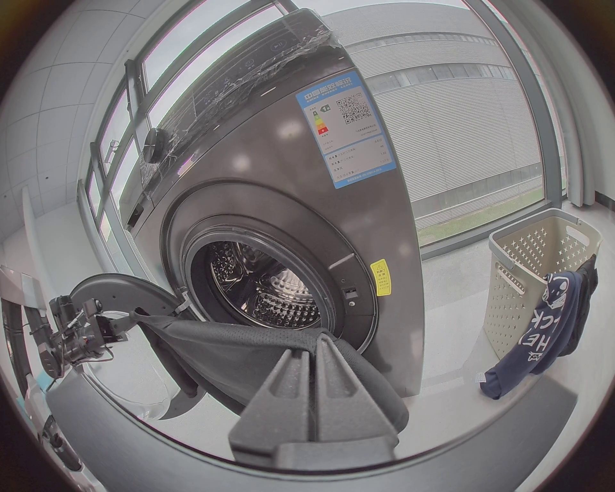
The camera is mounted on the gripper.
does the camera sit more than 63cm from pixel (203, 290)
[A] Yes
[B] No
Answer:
B
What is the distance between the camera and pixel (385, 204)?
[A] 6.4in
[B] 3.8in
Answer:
A
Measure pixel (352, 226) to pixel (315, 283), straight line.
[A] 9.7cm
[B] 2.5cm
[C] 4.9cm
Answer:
A
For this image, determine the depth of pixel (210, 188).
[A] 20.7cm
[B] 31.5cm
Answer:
A
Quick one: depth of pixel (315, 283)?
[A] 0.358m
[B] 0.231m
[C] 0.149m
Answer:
B
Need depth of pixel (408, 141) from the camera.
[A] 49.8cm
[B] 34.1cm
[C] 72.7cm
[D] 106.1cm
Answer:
C
